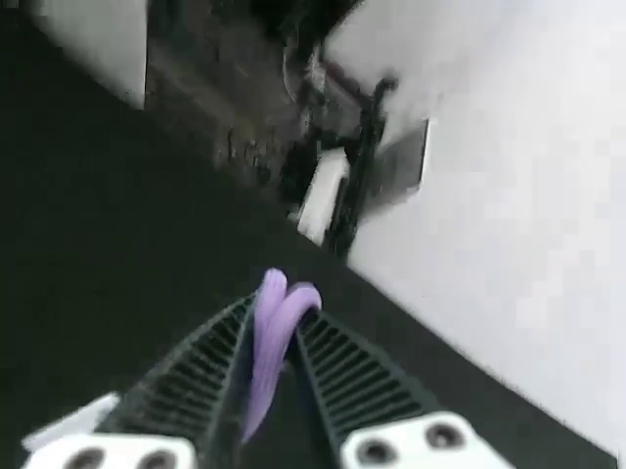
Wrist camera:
Looking at pixel 586,256 and pixel 372,141, what sits nearer the lens is pixel 586,256.
Pixel 553,176 is more remote from the camera than pixel 189,405 by 0.676 metres.
The z-distance from the camera to pixel 418,391 is 0.094 metres.
